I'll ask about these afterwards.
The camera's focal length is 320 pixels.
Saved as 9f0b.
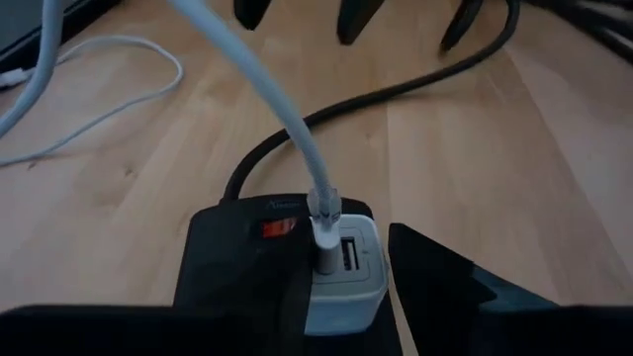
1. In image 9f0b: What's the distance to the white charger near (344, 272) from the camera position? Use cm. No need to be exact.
~10 centimetres.
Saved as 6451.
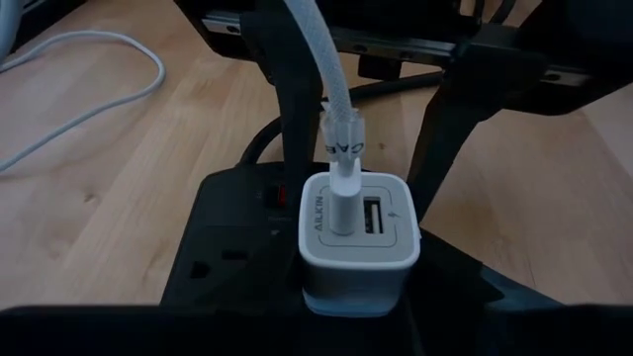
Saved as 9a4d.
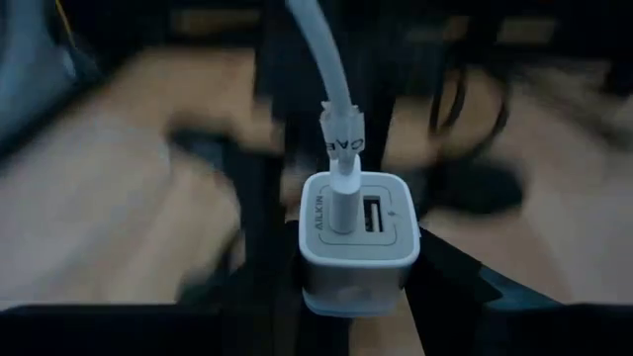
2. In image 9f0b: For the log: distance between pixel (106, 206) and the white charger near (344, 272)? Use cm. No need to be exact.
~14 centimetres.
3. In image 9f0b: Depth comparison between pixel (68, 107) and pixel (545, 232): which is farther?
Pixel (68, 107).
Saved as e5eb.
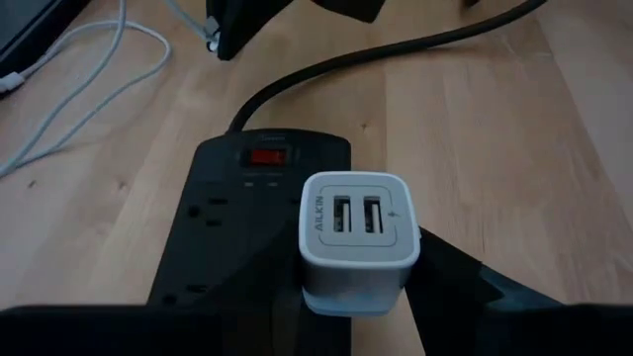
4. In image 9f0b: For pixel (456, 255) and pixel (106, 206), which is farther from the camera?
Pixel (106, 206).
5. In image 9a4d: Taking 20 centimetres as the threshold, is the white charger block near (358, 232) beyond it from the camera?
Nope.
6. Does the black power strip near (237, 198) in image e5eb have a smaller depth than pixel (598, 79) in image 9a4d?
Yep.
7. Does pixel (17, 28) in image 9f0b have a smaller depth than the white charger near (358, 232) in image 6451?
Nope.
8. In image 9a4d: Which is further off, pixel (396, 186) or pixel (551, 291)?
Pixel (551, 291).
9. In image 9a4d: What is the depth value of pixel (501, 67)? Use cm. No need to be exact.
~49 centimetres.
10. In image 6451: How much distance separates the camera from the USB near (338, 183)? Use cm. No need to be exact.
~8 centimetres.
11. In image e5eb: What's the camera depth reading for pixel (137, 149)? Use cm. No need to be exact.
~24 centimetres.
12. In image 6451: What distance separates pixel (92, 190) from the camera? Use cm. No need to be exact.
~19 centimetres.
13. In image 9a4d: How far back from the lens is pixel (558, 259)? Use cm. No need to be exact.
~24 centimetres.
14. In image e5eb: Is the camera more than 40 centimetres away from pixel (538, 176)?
Nope.
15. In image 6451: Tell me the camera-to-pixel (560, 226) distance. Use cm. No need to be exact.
~18 centimetres.
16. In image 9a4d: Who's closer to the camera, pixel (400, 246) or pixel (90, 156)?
Pixel (400, 246).
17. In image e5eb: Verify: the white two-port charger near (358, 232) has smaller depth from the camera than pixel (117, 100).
Yep.
